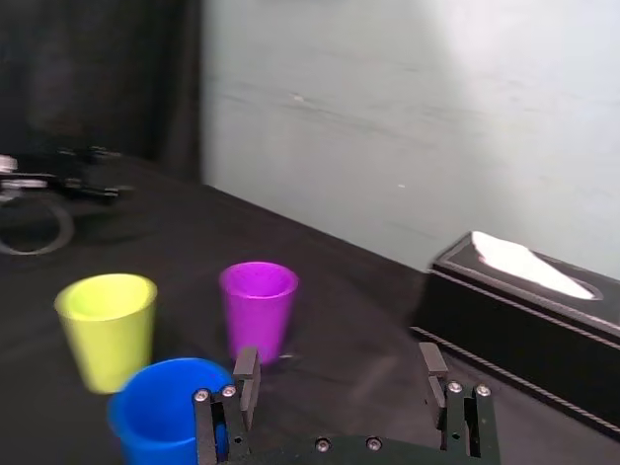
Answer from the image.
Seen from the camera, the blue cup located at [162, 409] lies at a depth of 9.9 inches.
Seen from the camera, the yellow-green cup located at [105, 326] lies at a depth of 10.9 inches.
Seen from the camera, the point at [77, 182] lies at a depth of 18.6 inches.
